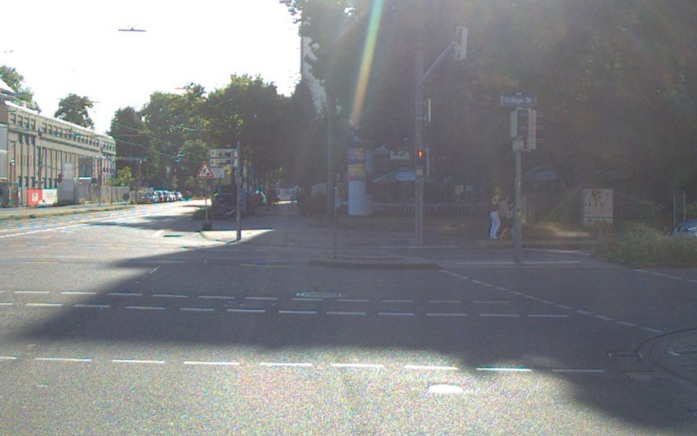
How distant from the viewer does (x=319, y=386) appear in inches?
399

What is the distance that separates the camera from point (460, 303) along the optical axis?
17849 millimetres

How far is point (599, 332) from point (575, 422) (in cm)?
592

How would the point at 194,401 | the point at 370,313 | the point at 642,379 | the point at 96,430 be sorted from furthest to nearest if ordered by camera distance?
the point at 370,313 → the point at 642,379 → the point at 194,401 → the point at 96,430

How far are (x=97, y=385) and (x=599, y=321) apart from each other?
7.93 meters

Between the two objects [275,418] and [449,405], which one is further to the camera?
[449,405]

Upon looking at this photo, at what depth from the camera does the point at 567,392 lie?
399 inches

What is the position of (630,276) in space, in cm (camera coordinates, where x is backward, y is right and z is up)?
(-2256, 529, -104)

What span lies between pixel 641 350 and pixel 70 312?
7.26 m

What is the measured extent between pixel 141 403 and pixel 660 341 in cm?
690

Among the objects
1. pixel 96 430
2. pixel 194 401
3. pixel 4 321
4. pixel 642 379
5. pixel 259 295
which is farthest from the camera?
pixel 259 295

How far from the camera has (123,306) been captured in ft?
53.7

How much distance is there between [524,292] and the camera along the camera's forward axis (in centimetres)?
1954

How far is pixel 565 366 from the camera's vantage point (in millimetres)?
11683

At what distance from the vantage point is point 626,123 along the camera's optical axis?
43.9m

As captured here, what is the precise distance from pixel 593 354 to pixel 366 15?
128 feet

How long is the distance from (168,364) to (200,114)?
68.2 metres

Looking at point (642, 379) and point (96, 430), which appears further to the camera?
point (642, 379)

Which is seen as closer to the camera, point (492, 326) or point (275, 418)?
point (275, 418)

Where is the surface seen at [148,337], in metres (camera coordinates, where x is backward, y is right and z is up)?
(-13.15, -2.20, -1.25)

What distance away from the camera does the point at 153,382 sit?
10.0 m

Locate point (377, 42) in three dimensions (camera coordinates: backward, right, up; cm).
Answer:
(-5028, 120, 706)

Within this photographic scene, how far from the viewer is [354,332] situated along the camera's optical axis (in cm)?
1399
